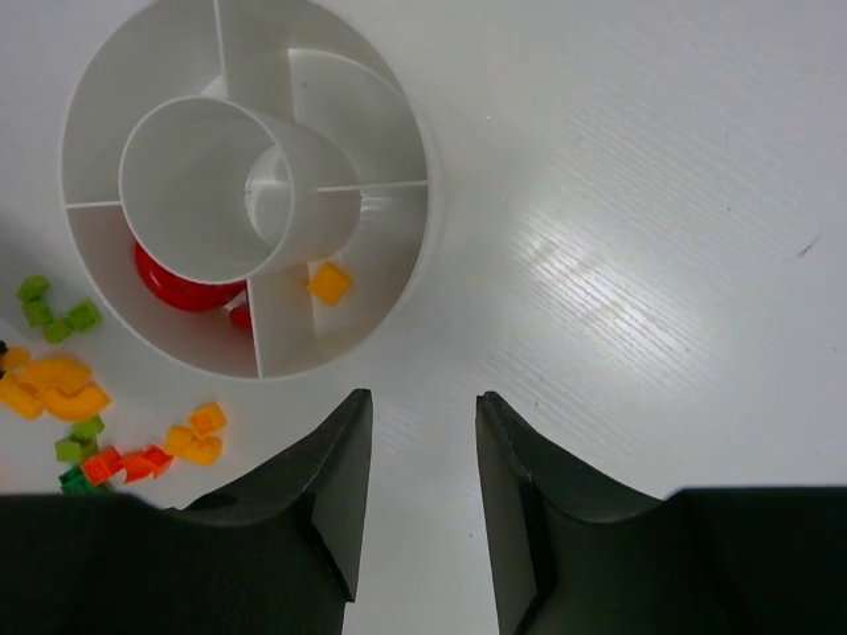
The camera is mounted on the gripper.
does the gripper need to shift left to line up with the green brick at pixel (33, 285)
Yep
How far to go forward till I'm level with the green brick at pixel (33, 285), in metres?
About 0.139 metres.
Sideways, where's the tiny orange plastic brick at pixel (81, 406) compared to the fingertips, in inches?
Close to 8.5 inches left.
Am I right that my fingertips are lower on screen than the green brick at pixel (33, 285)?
Yep.
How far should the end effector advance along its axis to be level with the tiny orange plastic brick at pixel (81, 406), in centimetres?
9.2 centimetres or so.
